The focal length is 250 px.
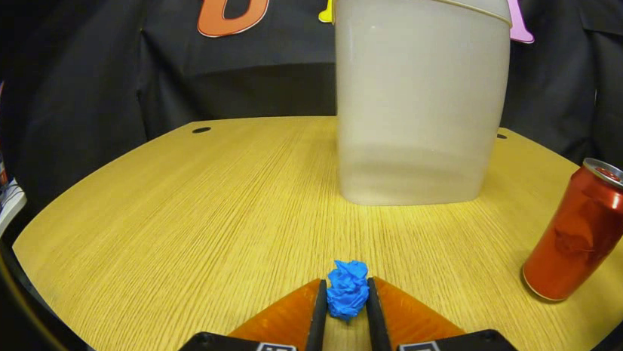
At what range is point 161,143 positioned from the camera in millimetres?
507

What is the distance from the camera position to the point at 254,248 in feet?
0.61

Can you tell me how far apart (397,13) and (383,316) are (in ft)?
0.77

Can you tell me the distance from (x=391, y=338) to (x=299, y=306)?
0.05 m

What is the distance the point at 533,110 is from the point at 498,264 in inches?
28.71

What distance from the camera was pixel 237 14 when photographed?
0.58 metres

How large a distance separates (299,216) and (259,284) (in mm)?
90

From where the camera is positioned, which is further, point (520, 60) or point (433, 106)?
point (520, 60)

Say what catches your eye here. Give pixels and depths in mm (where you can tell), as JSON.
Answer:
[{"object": "red pop can", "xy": [580, 230]}, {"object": "white garbage bin", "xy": [420, 89], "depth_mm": 175}, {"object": "wooden counter", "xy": [171, 225], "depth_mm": 214}, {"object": "blue crumpled paper", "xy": [348, 289], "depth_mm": 123}]

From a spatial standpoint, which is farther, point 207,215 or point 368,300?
point 207,215

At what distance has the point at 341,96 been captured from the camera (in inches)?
7.97

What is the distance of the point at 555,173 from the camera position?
271 millimetres

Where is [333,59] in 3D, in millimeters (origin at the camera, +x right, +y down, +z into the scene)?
(50, -367, 598)

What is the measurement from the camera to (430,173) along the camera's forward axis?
0.701ft

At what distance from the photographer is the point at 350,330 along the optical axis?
11.5 centimetres

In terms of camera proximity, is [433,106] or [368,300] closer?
[368,300]

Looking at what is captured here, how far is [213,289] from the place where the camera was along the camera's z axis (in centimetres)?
14.6

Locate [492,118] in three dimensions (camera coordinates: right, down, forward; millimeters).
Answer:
(172, -66, 179)
